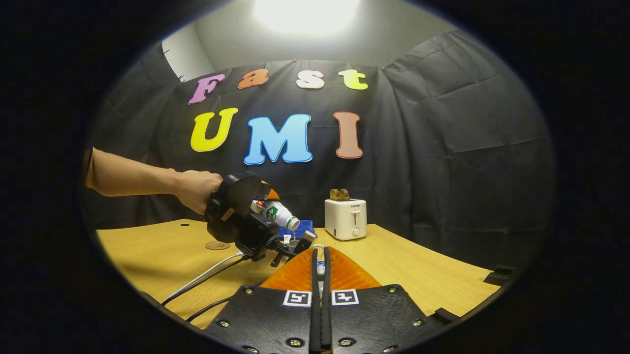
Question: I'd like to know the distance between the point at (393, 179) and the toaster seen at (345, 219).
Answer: ~15.2 in

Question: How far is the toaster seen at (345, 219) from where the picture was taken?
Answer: ~20.7 in

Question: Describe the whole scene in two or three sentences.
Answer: A fisheye view shows a wooden table in front of black curtains, with colourful letters spelling "Fast UMI" hung on the back one. A person's arm reaches in from the left holding a black gripper device beside a mostly white bottle, and a white toaster with bread in it stands towards the back of the table. The black and orange gripper carrying the camera points forward from the bottom of the view.

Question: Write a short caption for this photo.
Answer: Two grippers at work near a toaster

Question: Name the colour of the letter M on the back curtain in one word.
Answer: Blue

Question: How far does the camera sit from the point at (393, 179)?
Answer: ~28.7 in

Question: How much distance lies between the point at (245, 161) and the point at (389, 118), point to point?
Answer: ~33.6 in

